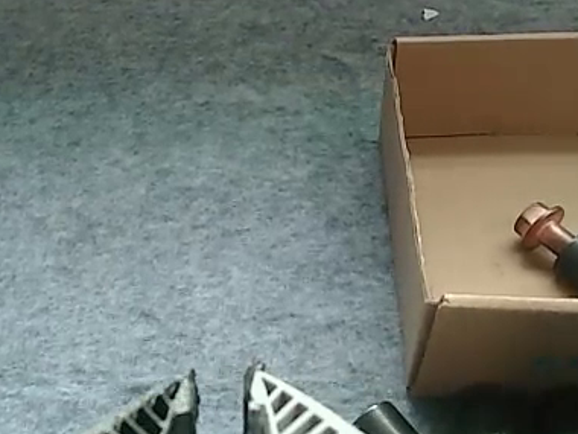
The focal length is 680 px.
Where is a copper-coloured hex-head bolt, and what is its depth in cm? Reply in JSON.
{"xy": [537, 226], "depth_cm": 26.5}
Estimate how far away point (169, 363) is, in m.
0.26
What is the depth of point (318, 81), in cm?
36.9
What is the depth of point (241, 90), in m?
0.37
